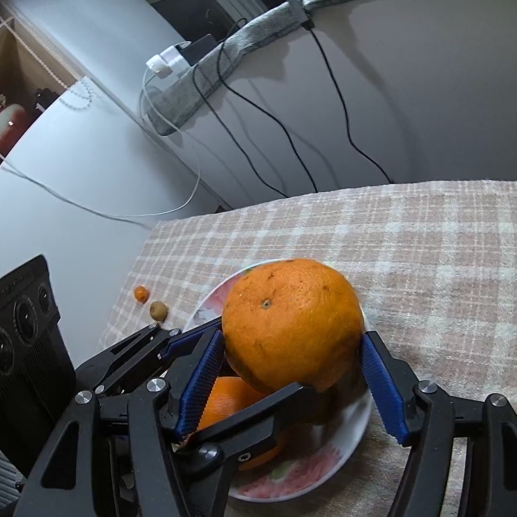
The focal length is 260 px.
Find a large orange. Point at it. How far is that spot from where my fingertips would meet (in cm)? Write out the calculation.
Where the fingertips would meet: pixel (291, 339), depth ≈ 12.9 cm
Large orange: pixel (290, 318), depth ≈ 10.3 cm
Ahead = object depth - fingertip depth = 10.3 - 12.9 = -2.6 cm
Right of the fingertips ≈ -0.1 cm
Down from the fingertips ≈ -1.6 cm
Total distance = √(ahead² + right² + down²) = √((-2.6)² + (-0.1)² + (-1.6)²) = 3.1 cm
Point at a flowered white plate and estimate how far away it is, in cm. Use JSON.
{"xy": [316, 450], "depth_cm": 12.5}
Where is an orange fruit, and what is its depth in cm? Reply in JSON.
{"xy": [231, 395], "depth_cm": 13.4}
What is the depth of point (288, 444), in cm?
14.4
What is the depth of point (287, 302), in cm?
10.7
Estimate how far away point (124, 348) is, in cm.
14.2
